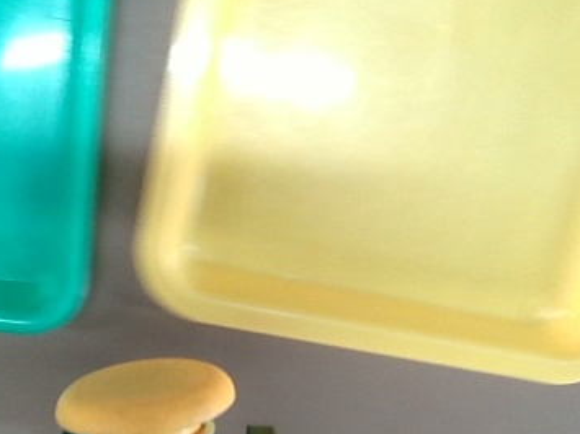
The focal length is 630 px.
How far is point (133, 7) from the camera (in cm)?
31.4
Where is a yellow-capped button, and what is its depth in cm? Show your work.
Position in the image: (146, 408)
Edge pixels: (56, 408), (226, 408)
Span in pixels = 226 - 56 = 170 px
Real span ≈ 3.8 cm
Depth = focal length · real span / span in pixels = 630 · 3.8 / 170 = 14.1 cm
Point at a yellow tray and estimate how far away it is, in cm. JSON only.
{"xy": [451, 49], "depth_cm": 32.6}
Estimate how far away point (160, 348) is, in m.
0.35
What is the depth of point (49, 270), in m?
0.33
